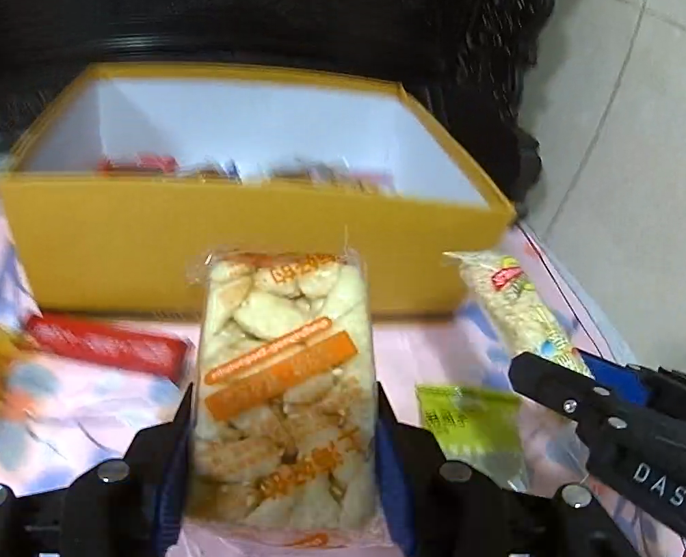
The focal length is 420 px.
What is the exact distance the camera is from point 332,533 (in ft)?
0.287

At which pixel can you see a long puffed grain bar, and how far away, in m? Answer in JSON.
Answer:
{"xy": [514, 304], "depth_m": 0.194}

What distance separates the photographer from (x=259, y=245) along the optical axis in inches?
9.59

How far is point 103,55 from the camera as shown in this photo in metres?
0.363

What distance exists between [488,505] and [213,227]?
0.202 m

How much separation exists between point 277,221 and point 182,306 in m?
0.093

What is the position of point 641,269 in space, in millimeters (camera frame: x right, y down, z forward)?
(325, -11, 370)

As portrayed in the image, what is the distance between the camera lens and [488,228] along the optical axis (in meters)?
0.273

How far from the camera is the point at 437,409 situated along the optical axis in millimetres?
271

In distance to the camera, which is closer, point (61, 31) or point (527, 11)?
point (61, 31)

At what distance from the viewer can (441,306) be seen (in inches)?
12.89

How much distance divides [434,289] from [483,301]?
0.341ft

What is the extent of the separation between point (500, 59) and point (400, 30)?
5.21 inches

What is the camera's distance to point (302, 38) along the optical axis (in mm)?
440

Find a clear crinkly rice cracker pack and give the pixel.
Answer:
(283, 389)

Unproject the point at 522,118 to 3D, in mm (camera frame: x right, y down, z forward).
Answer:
(256, -219, 517)

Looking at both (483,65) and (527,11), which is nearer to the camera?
(527,11)

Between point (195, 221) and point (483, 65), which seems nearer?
point (195, 221)

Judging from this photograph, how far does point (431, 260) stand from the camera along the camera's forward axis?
0.284 m
